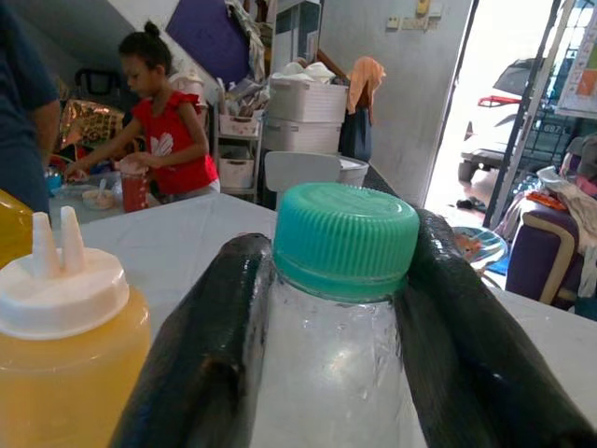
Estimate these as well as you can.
- Assuming grippers parked at each side edge of the image and the closer one picks things up, will the left gripper pick up the squeeze bottle @ (76,335)? Format: JSON
- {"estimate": "yes"}
- If a spotlight sweeping sideways lit the squeeze bottle @ (76,335) first and then the green ribbed cap @ (345,242), which way was it moving, right or left? Format: JSON
- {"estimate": "right"}
- Rotate this image 180 degrees: would the squeeze bottle @ (76,335) then appear higher than the green ribbed cap @ (345,242)? Format: JSON
- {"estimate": "yes"}
